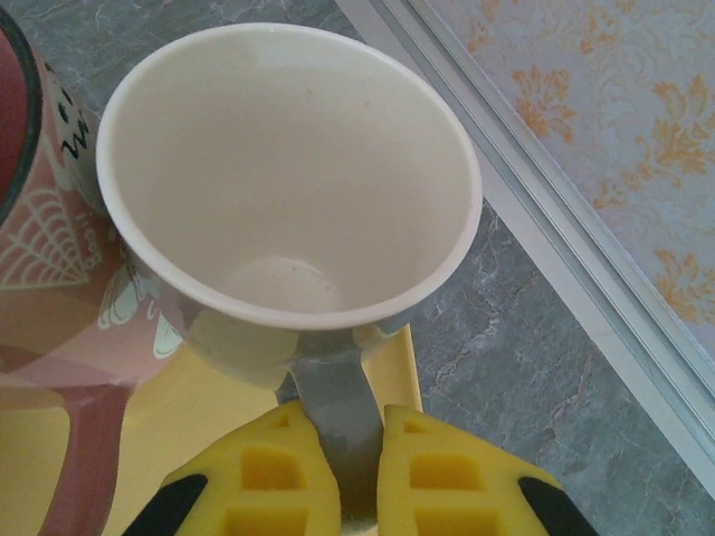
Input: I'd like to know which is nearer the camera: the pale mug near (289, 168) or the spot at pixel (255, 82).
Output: The spot at pixel (255, 82).
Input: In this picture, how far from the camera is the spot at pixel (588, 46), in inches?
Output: 9 inches.
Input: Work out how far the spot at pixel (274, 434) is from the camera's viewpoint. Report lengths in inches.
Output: 3 inches.
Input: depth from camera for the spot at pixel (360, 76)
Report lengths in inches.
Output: 5 inches.
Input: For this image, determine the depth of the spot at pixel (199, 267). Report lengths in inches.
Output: 5 inches.
